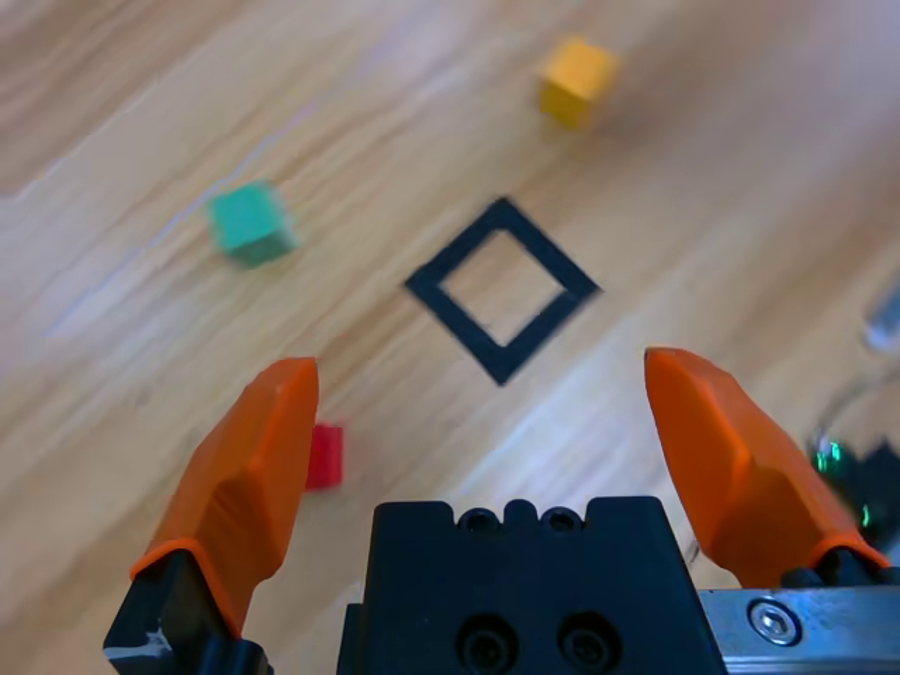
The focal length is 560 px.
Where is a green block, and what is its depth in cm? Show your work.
Position in the image: (251, 225)
Edges: (236, 188), (265, 261)
Apparent span = sqrt((265 - 236)^2 + (261 - 188)^2) = 79 px
Actual span ≈ 5.3 cm
Distance from the camera = focal length * actual span / apparent span = 560 * 5.3 / 79 = 37.6 cm
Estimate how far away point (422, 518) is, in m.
0.08
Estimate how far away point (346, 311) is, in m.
0.40
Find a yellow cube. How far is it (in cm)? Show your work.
Position in the image: (580, 73)
Edges: (549, 64), (598, 96)
Apparent span = sqrt((598 - 549)^2 + (96 - 64)^2) = 59 px
Actual span ≈ 4.2 cm
Distance from the camera = focal length * actual span / apparent span = 560 * 4.2 / 59 = 39.9 cm
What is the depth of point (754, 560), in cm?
9.5
